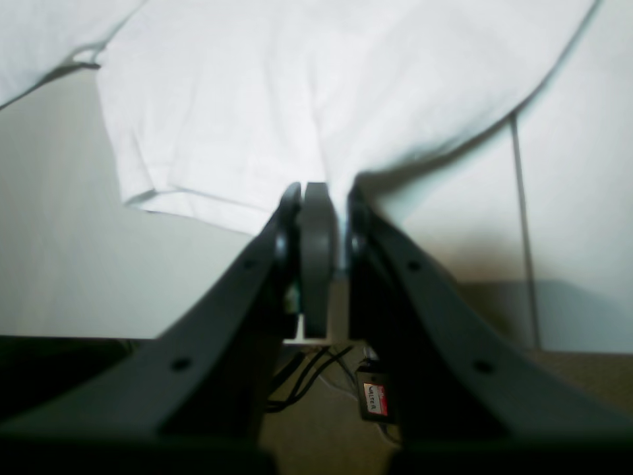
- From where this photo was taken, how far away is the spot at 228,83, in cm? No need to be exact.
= 14
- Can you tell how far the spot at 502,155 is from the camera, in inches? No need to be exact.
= 4
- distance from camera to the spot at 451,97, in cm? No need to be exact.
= 11
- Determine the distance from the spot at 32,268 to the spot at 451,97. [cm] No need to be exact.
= 25
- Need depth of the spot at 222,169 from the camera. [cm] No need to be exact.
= 14
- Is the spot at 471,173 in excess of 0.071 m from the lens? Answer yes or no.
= yes
